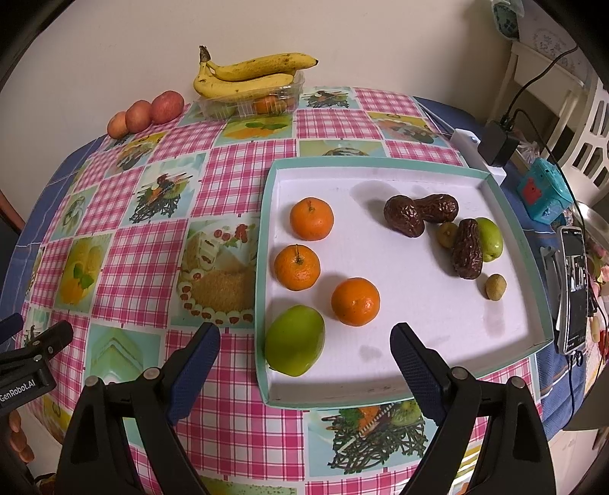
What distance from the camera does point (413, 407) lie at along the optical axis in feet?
0.46

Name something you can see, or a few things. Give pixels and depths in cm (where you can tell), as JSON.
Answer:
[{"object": "round green fruit", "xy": [295, 340], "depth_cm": 14.0}, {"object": "tray", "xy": [514, 225]}]

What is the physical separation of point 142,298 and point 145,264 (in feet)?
0.13

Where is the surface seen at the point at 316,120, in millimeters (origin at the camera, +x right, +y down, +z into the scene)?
(19, -215, 312)

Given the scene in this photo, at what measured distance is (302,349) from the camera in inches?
5.44

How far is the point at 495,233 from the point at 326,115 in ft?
0.98

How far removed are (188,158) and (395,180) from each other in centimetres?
27.8

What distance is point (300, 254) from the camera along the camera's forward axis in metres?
0.17

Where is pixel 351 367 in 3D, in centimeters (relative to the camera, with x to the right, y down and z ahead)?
(3.6, 7.9, 16.0)

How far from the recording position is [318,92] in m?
0.38

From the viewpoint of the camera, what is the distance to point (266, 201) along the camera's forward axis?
0.21 m

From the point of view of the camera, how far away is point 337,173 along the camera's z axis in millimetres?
243

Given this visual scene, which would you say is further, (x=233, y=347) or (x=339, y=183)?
(x=339, y=183)

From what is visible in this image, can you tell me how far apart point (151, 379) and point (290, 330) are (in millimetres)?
94

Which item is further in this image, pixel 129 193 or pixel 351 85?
pixel 351 85

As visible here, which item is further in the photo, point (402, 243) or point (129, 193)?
point (129, 193)

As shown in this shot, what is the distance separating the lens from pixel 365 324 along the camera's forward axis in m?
0.17

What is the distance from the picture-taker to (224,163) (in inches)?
10.66
